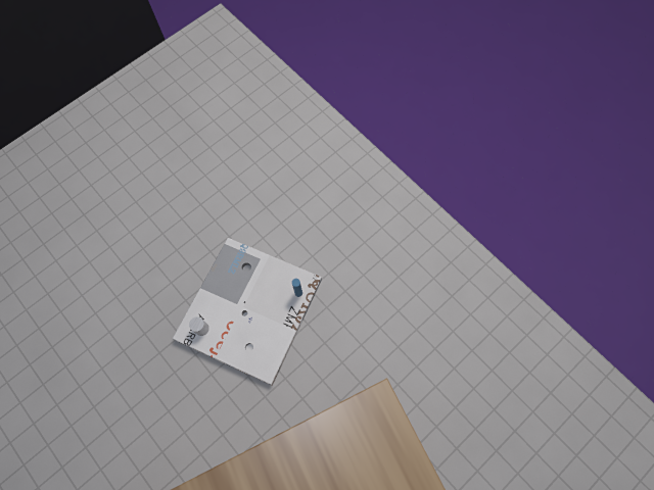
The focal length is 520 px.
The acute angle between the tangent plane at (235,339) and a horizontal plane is 0 deg.
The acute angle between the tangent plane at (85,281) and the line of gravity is 90 deg.
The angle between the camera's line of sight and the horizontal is 69 deg.
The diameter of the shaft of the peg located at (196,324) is 0.01 meters.
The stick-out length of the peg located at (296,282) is 0.03 meters.
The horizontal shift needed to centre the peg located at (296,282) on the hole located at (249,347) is 0.06 meters.
